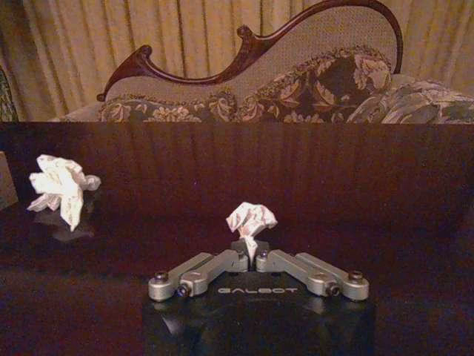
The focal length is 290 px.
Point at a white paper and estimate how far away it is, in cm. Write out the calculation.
Position in the image: (61, 183)
Edge pixels: (50, 208), (73, 161)
Apparent span = sqrt((73 - 50)^2 + (208 - 161)^2) = 52 px
Physical span ≈ 5.3 cm
Distance = focal length * physical span / apparent span = 290 * 5.3 / 52 = 29.6 cm
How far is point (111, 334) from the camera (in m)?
0.172
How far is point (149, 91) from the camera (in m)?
1.640
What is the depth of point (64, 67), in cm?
223.2
